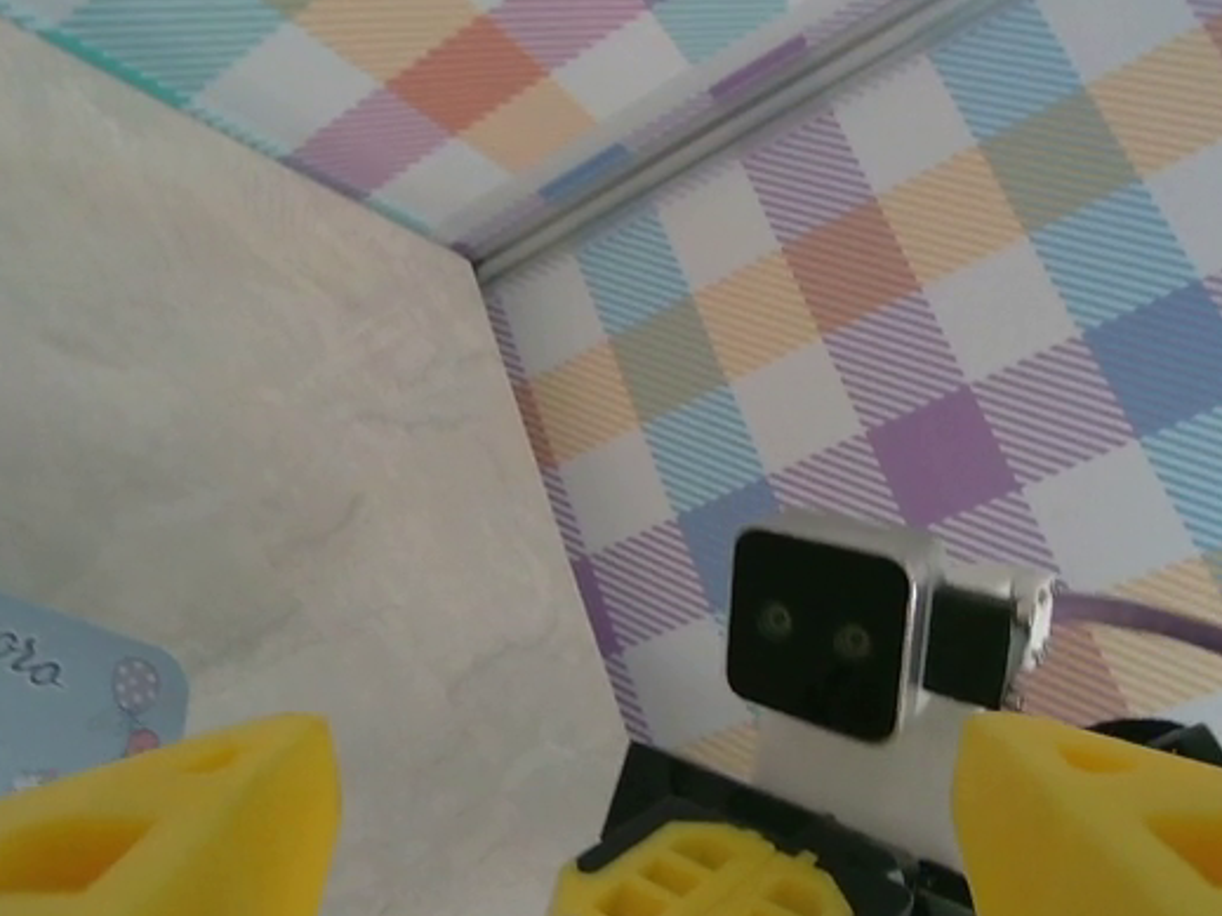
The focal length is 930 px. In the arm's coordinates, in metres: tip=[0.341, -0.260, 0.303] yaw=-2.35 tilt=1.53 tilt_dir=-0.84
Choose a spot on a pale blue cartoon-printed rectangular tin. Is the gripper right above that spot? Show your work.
Pale blue cartoon-printed rectangular tin: pixel (22, 693)
Where the gripper would land: left of the image
Offset right in the image ≈ 0.009 m
Offset up in the image ≈ 0.114 m
Image right, in the arm's axes = (cos(yaw), sin(yaw)) = (cos(-2.35), sin(-2.35)) = (-0.703, -0.711)
Image up, in the arm's axes = (-sin(yaw), cos(yaw)) = (0.711, -0.703)
Move = offset right * image right + offset up * image up = 0.009 * (-0.703, -0.711) + 0.114 * (0.711, -0.703) = (0.075, -0.087) m
Target = tip + move = (0.341, -0.260) + (0.075, -0.087) = (0.416, -0.347) m
Length of the move = sqrt(0.075^2 + (-0.087)^2) = 0.115 m
Lined up (within 0.02 m)? 0.115 >= 0.02, so no
